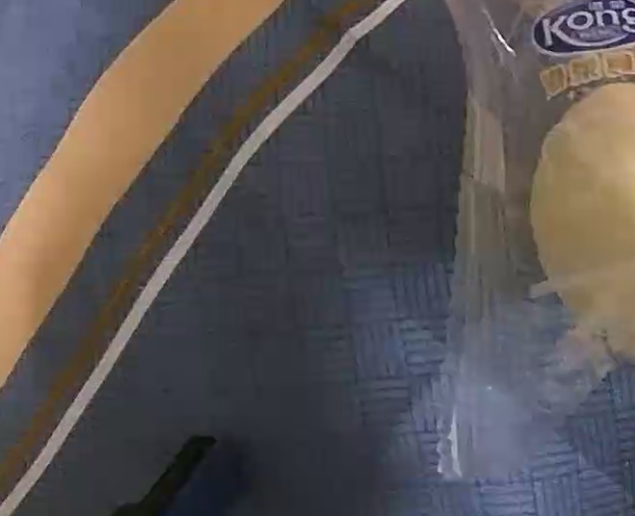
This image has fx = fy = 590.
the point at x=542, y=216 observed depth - 8 centimetres.
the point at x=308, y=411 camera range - 12 centimetres.
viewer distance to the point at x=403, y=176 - 12 centimetres.
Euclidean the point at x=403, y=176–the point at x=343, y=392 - 5 centimetres.
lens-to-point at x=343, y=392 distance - 12 centimetres.
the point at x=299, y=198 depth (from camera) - 12 centimetres.
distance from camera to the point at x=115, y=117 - 13 centimetres.
